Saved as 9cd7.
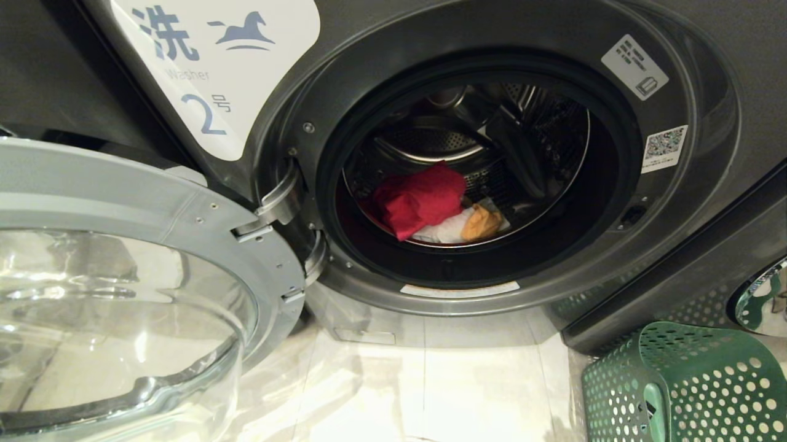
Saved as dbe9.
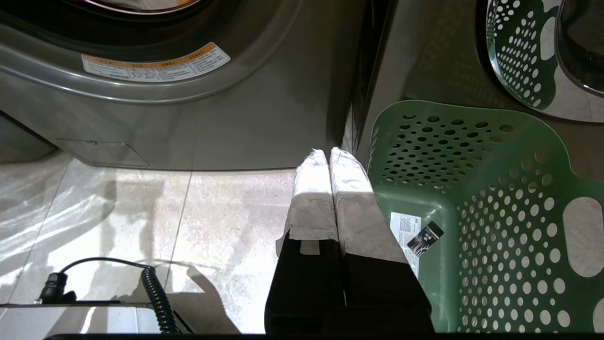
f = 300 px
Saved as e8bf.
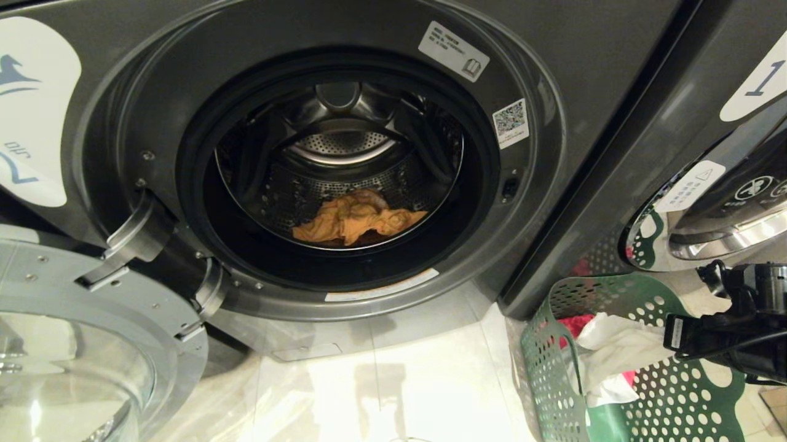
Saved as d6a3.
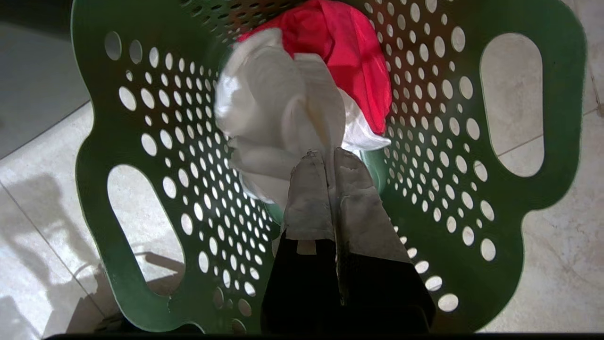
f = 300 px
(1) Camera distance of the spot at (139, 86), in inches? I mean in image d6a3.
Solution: The spot at (139, 86) lies at roughly 10.6 in from the camera.
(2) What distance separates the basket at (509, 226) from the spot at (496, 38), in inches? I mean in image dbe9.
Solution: The direct distance between the basket at (509, 226) and the spot at (496, 38) works out to 13.4 in.
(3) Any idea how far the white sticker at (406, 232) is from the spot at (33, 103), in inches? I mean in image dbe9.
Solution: The white sticker at (406, 232) and the spot at (33, 103) are 31.9 in apart.
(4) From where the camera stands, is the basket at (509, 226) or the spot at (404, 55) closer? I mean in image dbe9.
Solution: Comparing how far the basket at (509, 226) and the spot at (404, 55) are from the camera, the nearer is the spot at (404, 55).
